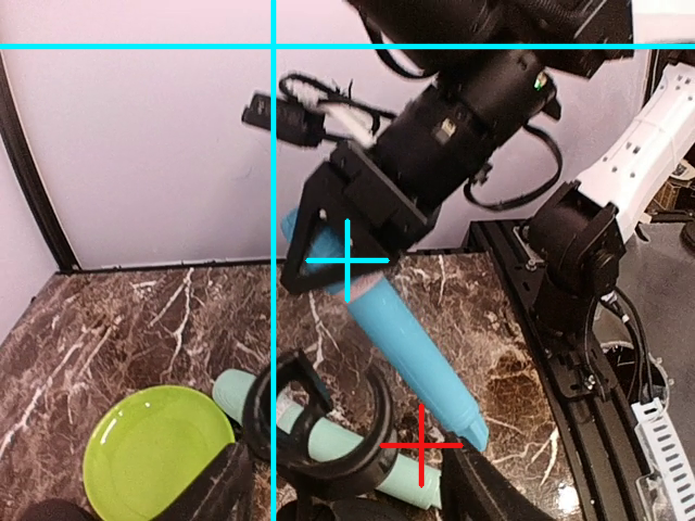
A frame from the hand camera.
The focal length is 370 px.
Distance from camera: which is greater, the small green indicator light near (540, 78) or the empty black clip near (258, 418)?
small green indicator light
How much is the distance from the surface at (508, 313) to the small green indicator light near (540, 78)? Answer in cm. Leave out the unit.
28.6
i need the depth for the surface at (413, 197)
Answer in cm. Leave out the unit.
19.9
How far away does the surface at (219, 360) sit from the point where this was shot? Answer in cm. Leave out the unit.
36.8
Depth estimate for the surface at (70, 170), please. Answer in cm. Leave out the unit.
49.4
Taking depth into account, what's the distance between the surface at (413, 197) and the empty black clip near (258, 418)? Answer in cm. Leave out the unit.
14.5
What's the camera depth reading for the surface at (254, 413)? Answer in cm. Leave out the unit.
9.6
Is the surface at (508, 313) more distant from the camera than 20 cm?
Yep.
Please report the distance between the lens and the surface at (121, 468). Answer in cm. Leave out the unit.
25.7
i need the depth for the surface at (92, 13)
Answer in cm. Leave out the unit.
35.0
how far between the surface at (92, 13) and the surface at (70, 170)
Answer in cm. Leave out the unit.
26.0
